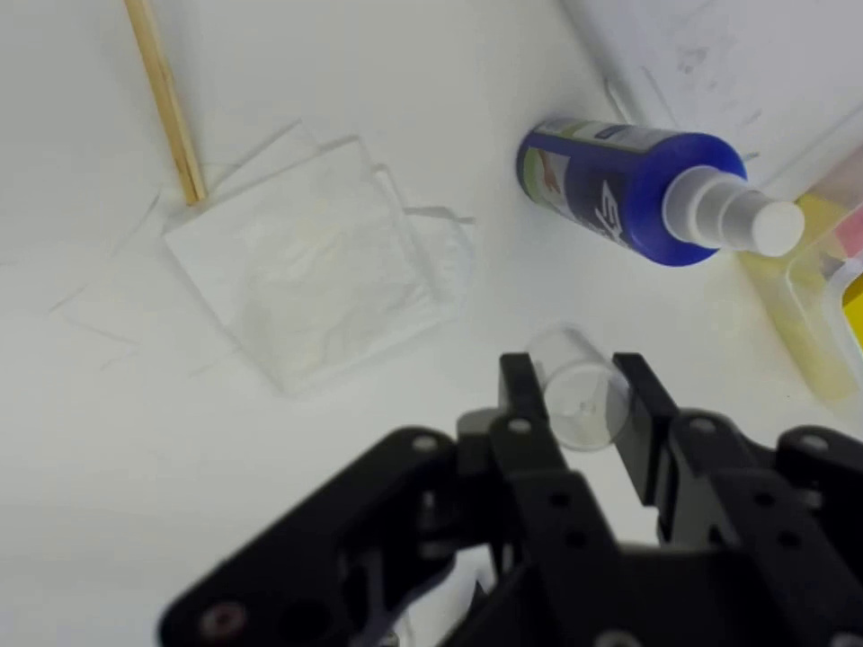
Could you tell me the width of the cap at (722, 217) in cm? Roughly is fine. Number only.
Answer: 2
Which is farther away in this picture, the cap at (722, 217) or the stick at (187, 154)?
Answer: stick
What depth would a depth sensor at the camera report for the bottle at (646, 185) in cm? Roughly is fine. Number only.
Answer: 25
